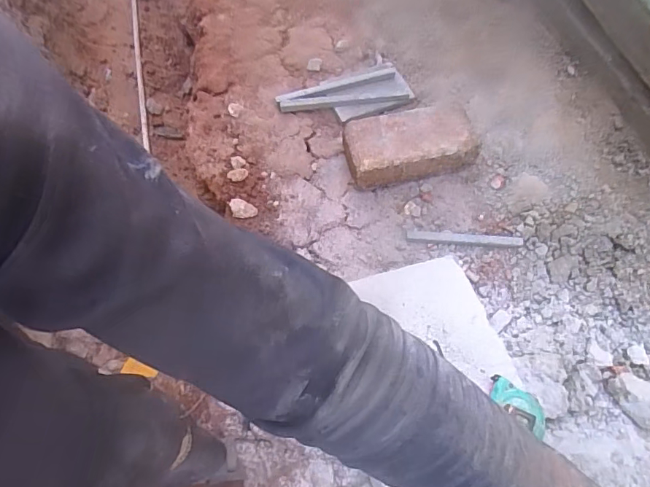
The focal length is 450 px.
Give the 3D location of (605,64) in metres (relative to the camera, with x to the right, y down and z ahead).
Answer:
(0.504, -0.322, 0.765)

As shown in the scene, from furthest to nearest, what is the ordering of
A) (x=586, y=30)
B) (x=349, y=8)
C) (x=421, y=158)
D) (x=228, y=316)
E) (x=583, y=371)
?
(x=349, y=8) → (x=586, y=30) → (x=421, y=158) → (x=583, y=371) → (x=228, y=316)

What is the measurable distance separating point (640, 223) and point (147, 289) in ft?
2.447

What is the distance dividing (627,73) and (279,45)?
634 millimetres

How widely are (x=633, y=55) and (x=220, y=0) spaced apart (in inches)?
31.03

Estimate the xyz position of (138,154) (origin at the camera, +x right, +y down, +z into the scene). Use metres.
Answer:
(-0.076, -0.036, 0.193)

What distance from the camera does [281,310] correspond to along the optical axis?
21.1cm

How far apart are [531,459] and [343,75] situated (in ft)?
2.415

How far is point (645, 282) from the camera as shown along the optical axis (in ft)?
2.049

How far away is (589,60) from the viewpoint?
79.8 cm

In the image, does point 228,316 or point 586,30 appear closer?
point 228,316

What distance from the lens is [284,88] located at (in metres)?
0.827

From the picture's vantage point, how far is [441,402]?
24.0 cm

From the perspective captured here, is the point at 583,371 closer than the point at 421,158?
Yes

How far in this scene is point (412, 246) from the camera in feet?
2.298

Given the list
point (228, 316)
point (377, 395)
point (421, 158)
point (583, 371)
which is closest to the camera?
point (228, 316)

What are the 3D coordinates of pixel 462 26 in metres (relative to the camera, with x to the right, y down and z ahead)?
(0.282, -0.443, 0.899)

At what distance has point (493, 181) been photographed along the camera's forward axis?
0.735m

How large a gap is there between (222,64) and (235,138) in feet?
0.539

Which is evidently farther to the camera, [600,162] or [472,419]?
[600,162]

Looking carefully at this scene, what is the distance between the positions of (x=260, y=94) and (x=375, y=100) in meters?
0.206

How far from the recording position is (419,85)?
2.748ft

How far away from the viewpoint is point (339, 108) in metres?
0.801
